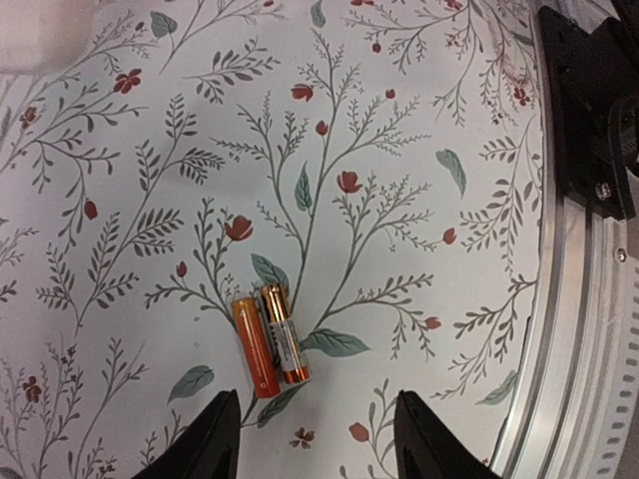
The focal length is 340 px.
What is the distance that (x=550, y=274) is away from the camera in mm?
163

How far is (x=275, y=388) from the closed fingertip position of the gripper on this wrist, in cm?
4.4

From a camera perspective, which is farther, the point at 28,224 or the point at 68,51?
the point at 68,51

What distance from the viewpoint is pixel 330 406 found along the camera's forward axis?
0.138 m

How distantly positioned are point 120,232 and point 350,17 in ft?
0.618

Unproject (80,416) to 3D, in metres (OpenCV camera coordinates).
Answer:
(-0.116, 0.089, 0.123)

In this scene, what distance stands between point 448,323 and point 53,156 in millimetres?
231

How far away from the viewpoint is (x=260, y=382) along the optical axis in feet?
0.428

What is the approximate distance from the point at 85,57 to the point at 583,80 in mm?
351

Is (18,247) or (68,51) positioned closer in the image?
(18,247)

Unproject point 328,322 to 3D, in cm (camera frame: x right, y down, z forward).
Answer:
(0.5, 3.9, 14.6)

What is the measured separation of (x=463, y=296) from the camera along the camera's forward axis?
15.5 cm

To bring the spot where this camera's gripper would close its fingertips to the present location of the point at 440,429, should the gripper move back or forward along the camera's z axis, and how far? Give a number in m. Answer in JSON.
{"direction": "back", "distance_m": 0.023}

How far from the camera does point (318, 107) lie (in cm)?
17.1

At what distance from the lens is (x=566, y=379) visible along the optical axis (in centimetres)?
14.9

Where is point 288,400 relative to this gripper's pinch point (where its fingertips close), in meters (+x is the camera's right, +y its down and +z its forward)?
(-0.013, 0.020, 0.044)

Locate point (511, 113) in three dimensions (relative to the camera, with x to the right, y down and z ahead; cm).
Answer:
(12.6, -7.8, 18.6)

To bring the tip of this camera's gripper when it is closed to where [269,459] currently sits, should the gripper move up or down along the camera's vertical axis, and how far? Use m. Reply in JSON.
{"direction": "down", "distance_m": 0.048}

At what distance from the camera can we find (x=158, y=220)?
0.149 metres

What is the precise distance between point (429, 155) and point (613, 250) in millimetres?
151

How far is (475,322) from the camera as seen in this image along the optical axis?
0.501 ft

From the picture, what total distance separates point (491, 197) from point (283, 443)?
163 millimetres

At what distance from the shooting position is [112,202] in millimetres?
149

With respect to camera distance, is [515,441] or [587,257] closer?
[515,441]

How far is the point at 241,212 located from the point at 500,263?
0.440 ft
